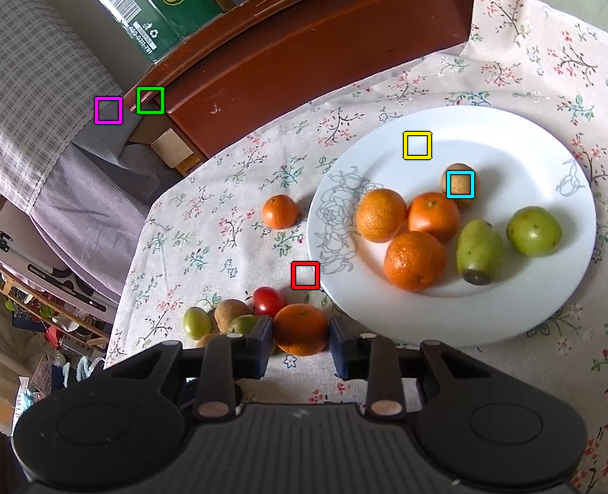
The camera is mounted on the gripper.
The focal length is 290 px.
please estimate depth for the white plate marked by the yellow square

221 millimetres

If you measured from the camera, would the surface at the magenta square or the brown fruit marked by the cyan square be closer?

The brown fruit marked by the cyan square

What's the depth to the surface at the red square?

211 millimetres

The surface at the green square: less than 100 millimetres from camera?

No

